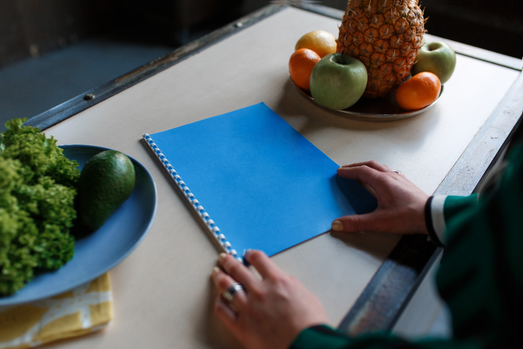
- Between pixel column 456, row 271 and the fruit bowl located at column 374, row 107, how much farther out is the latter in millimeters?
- 306mm.
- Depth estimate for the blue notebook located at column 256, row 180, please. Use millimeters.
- 541mm.
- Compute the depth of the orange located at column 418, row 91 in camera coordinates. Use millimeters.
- 627mm.
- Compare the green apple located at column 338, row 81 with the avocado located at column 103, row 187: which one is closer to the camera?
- The avocado.
